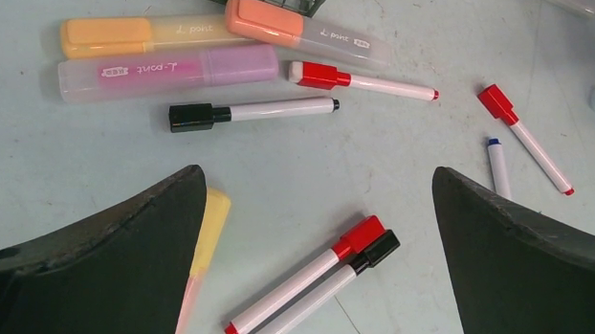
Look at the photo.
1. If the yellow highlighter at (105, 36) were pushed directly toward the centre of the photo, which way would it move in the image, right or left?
right
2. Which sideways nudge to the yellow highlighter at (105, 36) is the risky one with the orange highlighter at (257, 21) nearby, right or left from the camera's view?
right
